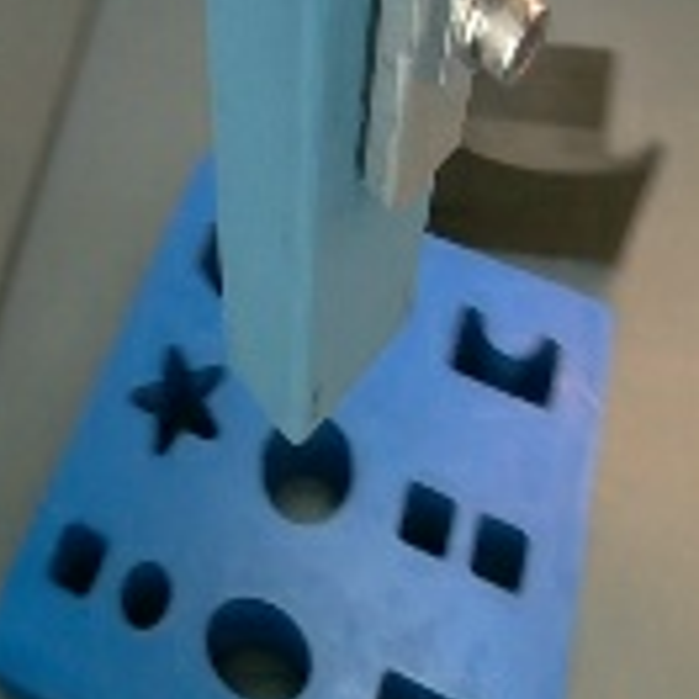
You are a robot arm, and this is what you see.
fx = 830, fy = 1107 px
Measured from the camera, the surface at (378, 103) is 13 cm away.
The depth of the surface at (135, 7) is 57 cm.
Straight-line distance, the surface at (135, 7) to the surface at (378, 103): 49 cm.
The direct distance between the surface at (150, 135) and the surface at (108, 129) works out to 3 cm.
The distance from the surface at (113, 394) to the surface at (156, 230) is 12 cm.
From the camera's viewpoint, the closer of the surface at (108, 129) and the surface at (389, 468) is the surface at (389, 468).
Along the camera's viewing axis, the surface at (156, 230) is 49 cm out.
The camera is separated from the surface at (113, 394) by 39 cm.
